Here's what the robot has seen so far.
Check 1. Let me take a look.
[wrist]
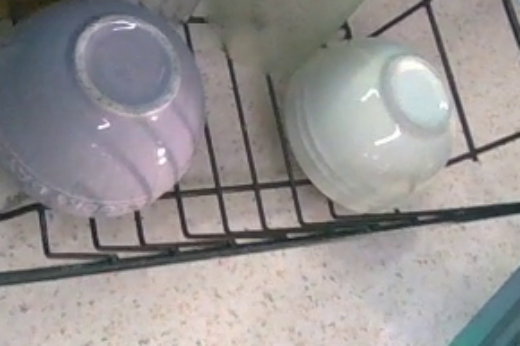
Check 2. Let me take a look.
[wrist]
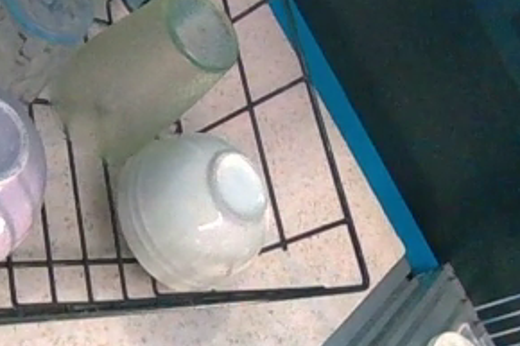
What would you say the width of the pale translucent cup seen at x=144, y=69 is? Approx. 7.0 centimeters.
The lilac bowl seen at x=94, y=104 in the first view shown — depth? Approx. 30.9 centimeters.
